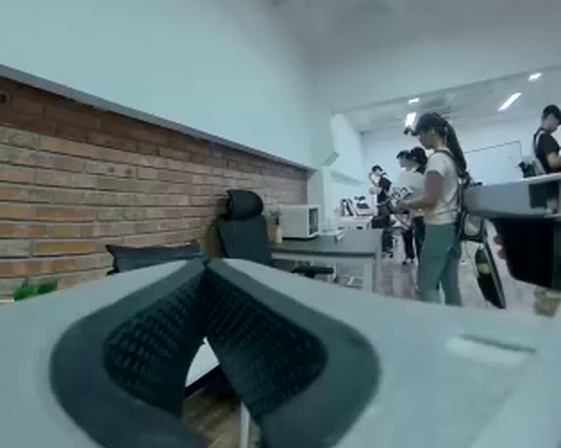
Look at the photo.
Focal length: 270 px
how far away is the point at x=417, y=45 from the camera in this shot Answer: roughly 2.64 meters
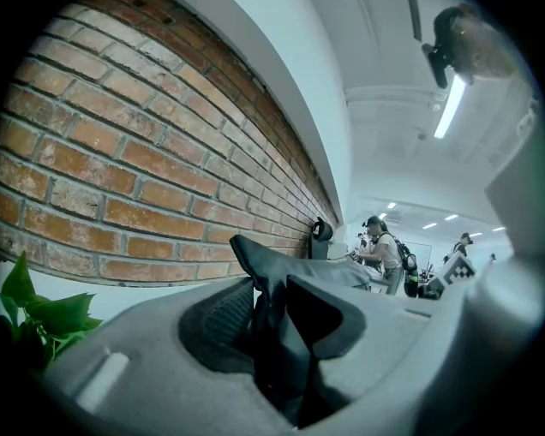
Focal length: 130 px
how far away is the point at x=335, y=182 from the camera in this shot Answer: roughly 0.92 meters
